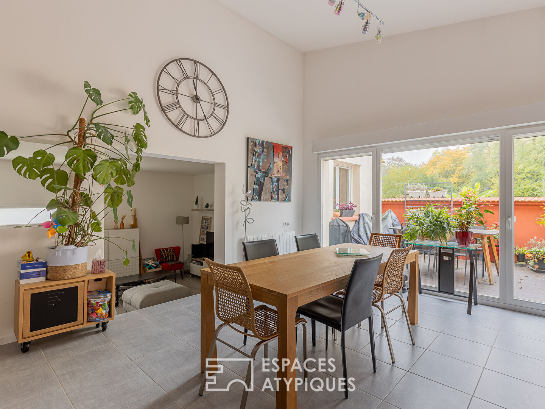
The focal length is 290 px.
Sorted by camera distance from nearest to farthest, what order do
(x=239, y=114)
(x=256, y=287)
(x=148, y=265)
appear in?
(x=256, y=287) < (x=239, y=114) < (x=148, y=265)

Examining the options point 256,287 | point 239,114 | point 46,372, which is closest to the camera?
point 256,287

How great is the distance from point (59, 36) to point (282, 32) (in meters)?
3.00

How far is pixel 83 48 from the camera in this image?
9.19 feet

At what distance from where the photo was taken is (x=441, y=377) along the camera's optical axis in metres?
2.07

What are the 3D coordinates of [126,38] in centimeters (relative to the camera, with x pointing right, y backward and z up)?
(-151, -308, 172)

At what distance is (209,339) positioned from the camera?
214 cm

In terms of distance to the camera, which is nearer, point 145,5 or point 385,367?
point 385,367

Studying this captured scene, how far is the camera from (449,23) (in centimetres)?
372

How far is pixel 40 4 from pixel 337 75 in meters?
3.80

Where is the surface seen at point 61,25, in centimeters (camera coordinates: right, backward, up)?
(-189, -268, 160)

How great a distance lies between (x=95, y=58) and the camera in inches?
113

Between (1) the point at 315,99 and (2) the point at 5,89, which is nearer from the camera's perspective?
(2) the point at 5,89

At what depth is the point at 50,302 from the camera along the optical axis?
8.30 feet

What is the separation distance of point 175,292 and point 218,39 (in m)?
3.76

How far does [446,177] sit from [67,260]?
4.39 metres

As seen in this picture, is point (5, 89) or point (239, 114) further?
point (239, 114)

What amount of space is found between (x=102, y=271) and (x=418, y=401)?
2835 mm

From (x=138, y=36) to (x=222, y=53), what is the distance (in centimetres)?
112

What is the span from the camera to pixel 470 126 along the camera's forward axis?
11.5 feet

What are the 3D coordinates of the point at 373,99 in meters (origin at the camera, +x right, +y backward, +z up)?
(1.54, -4.39, 1.60)

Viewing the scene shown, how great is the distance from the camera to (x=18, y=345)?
8.43ft

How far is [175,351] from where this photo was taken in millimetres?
2465
